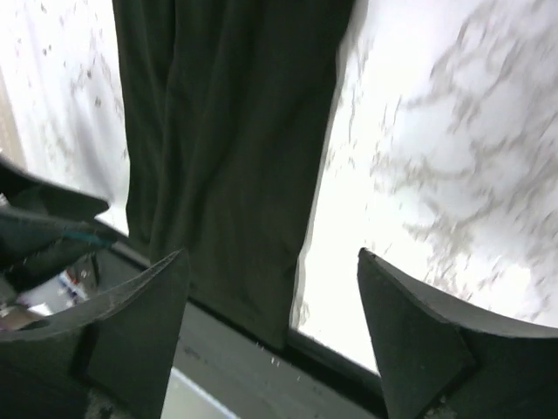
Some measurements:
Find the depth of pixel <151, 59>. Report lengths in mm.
237 mm
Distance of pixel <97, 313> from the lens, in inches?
3.2 in
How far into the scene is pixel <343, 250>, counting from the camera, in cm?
21.4 cm
